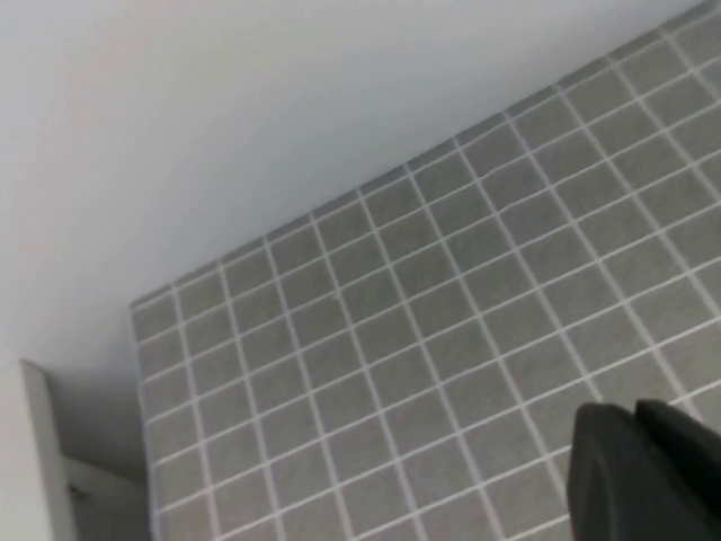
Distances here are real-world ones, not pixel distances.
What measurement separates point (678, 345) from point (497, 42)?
292 millimetres

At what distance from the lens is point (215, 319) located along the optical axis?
643 mm

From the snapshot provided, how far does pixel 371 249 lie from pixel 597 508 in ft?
1.775

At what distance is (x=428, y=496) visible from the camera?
50.1cm

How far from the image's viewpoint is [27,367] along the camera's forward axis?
27.19 inches

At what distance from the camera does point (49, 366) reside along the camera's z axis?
2.362 feet

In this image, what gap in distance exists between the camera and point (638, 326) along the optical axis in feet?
1.709

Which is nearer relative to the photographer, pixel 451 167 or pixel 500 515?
pixel 500 515

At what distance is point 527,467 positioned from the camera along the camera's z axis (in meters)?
0.492

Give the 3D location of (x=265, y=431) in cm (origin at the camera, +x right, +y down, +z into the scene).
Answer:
(-7.6, 12.6, 56.7)

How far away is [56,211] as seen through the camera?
56.9 cm

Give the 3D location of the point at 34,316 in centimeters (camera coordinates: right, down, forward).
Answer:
(-30.6, 3.5, 65.3)

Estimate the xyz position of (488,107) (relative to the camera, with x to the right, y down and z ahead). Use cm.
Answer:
(12.6, -16.4, 65.0)

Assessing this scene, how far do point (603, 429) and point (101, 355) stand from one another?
0.713 metres

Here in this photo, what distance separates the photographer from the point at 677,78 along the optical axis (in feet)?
2.056

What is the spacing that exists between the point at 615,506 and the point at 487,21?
554 mm

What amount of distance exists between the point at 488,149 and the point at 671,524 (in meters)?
0.605

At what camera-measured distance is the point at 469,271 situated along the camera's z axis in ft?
1.937

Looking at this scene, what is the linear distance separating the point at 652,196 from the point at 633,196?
15 mm

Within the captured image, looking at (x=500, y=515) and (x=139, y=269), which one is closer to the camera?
(x=500, y=515)
